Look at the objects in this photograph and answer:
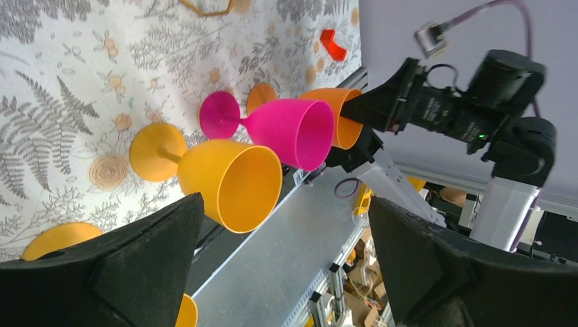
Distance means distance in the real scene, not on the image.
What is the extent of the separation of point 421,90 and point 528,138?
14.0cm

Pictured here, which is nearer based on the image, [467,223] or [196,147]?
[196,147]

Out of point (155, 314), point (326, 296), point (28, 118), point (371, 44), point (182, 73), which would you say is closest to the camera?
point (155, 314)

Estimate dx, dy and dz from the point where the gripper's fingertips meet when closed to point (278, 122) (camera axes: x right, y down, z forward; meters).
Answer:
(-0.011, -0.068, 0.177)

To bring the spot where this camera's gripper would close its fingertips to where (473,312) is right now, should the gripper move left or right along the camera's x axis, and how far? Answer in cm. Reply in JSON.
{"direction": "right", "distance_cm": 4.4}

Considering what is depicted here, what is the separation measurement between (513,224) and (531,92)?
19.3 centimetres

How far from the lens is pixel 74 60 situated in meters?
0.276

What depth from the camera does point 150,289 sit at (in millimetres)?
95

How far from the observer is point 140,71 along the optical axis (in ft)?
1.071

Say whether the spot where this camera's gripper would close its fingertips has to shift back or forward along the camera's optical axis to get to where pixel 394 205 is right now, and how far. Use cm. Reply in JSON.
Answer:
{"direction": "back", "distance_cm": 2.4}

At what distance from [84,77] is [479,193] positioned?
88.8cm

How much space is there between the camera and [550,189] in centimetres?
69.4

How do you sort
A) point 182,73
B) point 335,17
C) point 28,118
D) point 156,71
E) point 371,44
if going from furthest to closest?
point 371,44 → point 335,17 → point 182,73 → point 156,71 → point 28,118

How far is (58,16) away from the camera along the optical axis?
26.0 cm

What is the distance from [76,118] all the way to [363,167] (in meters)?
0.421

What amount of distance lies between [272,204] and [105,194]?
0.191m

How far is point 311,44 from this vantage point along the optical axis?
56.9 centimetres

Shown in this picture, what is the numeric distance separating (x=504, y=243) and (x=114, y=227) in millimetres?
541

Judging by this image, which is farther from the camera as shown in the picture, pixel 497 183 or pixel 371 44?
pixel 371 44

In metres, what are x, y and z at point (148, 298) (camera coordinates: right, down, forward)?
(-0.045, 0.042, 0.093)

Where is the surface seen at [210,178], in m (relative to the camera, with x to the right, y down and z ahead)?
(-0.067, 0.010, 0.247)

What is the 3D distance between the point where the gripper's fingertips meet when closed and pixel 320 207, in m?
0.616

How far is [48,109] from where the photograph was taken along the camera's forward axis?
268mm

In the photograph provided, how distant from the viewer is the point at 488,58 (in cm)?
34.0

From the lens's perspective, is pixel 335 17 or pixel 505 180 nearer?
pixel 505 180

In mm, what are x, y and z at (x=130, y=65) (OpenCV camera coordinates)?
(-174, -110, 316)

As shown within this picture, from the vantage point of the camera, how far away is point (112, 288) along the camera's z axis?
0.244 ft
